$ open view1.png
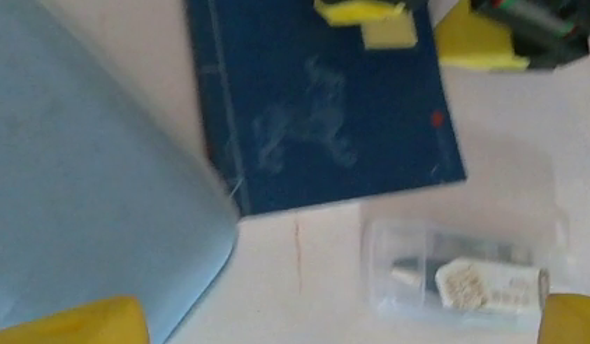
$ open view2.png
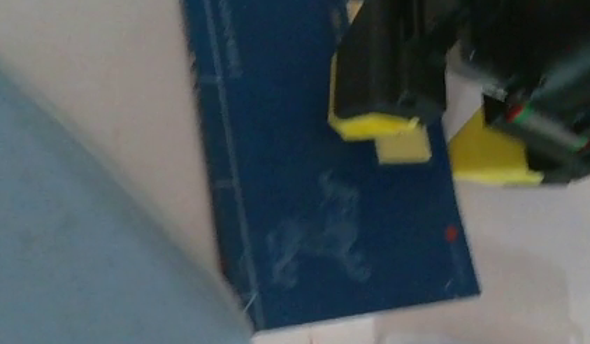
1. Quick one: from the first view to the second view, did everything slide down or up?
Down
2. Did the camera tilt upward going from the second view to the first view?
No
